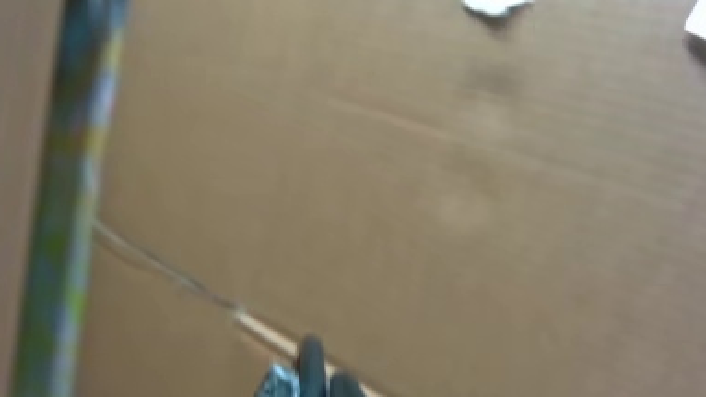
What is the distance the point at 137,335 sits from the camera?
59.1 centimetres

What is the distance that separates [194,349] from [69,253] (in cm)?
19.7

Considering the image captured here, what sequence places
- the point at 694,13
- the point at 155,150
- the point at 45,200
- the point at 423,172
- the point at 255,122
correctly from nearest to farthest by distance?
the point at 694,13 → the point at 423,172 → the point at 255,122 → the point at 155,150 → the point at 45,200

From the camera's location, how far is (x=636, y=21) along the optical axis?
1.078 feet

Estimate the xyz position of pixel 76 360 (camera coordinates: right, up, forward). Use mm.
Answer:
(-310, -181, 657)

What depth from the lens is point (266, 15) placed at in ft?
1.543

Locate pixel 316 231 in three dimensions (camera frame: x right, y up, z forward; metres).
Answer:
(-0.029, -0.025, 0.458)

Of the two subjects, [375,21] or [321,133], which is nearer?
[375,21]

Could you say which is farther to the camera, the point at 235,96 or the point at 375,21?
the point at 235,96

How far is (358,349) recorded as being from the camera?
0.445 meters

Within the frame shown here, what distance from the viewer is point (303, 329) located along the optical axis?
472 millimetres

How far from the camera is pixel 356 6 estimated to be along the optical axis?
42.4 cm

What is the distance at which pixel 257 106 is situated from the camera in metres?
0.482

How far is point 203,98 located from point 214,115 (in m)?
0.020

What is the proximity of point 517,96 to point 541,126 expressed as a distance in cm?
2.3

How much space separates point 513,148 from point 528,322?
0.348 feet

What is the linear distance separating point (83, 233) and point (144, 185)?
0.112 m

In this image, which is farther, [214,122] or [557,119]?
[214,122]

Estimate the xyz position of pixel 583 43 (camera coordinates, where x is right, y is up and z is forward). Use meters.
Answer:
(0.131, 0.088, 0.344)

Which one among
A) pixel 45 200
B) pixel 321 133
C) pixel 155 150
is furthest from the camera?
pixel 45 200

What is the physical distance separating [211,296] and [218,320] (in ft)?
0.072

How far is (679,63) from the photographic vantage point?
31.9 cm

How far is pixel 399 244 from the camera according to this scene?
42.0 cm
